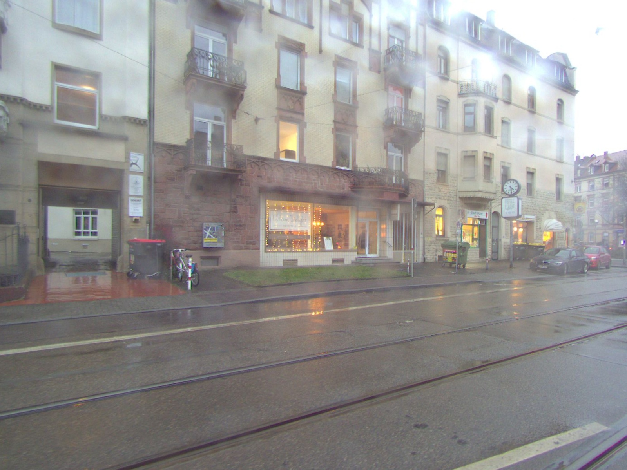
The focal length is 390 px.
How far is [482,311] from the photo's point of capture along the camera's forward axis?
27.1 feet

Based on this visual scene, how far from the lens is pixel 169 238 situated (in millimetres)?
13435

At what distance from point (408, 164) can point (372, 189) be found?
392 cm

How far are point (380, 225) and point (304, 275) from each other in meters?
10.9

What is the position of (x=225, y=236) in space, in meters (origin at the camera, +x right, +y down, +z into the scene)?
(-4.00, 0.08, 17.53)

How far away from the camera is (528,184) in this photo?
3276 centimetres

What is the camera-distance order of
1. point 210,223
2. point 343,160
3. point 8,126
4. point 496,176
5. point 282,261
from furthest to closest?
point 496,176, point 343,160, point 282,261, point 210,223, point 8,126

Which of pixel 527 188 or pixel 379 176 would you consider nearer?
pixel 379 176

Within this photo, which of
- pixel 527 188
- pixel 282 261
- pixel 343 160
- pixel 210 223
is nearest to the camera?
pixel 210 223

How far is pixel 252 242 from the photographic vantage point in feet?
59.6

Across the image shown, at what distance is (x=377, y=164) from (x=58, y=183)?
15.7m

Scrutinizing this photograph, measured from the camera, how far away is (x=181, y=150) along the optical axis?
53.6 ft

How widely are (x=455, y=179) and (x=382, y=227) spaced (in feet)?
24.2

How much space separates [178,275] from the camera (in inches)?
436

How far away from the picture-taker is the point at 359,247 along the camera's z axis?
2516 centimetres

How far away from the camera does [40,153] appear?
44.5ft

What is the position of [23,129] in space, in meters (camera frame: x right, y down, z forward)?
(-9.83, -3.44, 13.26)

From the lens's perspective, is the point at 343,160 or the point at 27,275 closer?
the point at 27,275

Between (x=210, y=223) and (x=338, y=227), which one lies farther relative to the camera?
(x=338, y=227)

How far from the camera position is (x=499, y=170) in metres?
30.0

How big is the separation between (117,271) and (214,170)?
5504 millimetres

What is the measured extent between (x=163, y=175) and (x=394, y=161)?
46.6 feet

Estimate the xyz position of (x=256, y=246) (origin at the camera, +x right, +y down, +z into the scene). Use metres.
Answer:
(-2.69, 0.52, 18.32)
